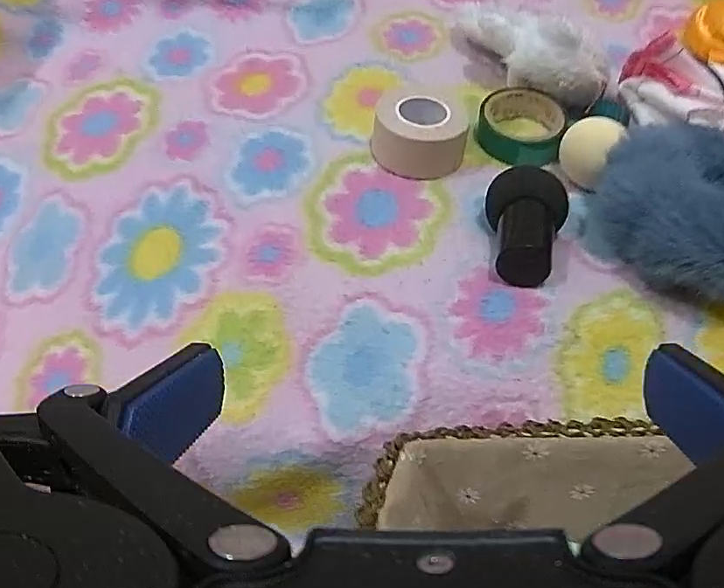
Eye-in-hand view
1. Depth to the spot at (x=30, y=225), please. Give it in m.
0.314 meters from the camera.
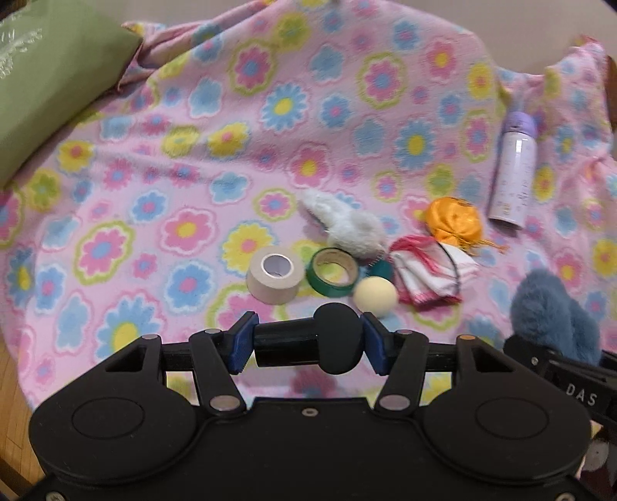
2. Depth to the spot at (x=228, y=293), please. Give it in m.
0.246 meters from the camera.
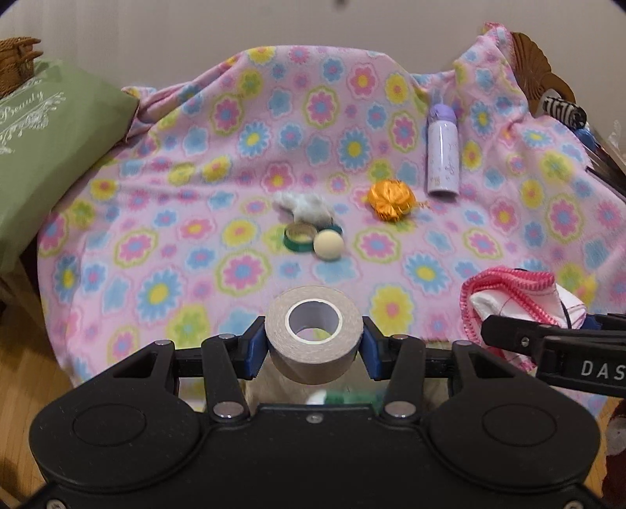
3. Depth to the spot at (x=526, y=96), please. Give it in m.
0.503 meters from the camera.
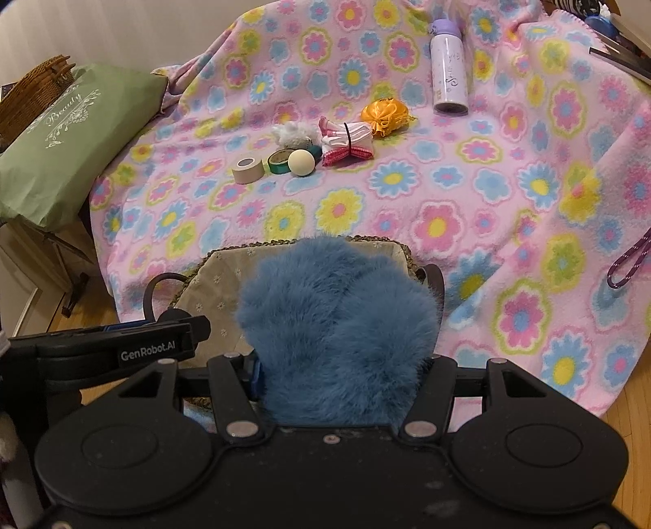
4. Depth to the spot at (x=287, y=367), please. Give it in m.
0.099 meters from the camera.
